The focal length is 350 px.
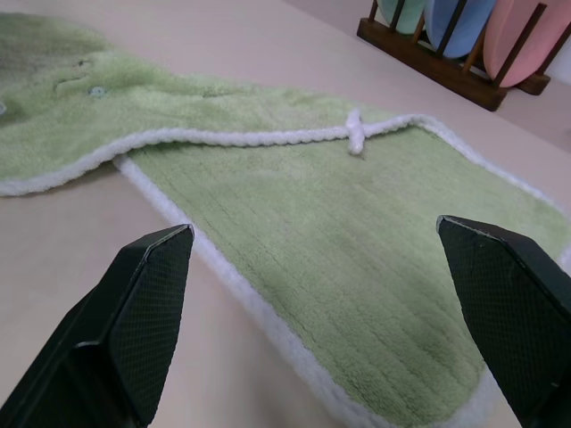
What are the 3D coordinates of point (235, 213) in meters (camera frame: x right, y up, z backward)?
(-0.024, 0.000, -0.192)

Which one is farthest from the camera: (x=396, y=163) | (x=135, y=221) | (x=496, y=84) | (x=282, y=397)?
(x=496, y=84)

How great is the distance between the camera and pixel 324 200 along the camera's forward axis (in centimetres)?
21.0

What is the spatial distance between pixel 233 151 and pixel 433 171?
0.141 metres

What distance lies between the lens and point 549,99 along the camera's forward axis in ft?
1.282

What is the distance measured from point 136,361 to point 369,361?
0.105 m

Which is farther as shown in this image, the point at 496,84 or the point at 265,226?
the point at 496,84

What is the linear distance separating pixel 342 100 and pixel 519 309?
0.864 ft

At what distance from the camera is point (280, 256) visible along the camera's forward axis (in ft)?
0.577

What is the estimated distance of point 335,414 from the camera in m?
0.128

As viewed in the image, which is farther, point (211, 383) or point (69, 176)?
point (69, 176)

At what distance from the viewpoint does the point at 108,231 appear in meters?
0.174

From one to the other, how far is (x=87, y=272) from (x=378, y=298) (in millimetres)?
133

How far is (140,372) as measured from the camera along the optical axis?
66mm

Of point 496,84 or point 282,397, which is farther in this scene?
point 496,84

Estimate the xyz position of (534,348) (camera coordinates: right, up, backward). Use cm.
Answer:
(4.7, -2.5, -6.4)

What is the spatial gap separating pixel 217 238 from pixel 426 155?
6.79 inches

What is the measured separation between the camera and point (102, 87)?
0.874 ft

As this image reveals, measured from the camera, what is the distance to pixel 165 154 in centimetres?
21.9

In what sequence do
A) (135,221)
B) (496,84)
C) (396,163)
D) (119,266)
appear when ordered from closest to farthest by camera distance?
(119,266)
(135,221)
(396,163)
(496,84)

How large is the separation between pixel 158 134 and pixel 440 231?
0.177 m

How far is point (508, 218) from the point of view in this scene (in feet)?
0.728

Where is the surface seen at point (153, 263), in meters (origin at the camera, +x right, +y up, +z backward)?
(-0.027, -0.010, -0.073)
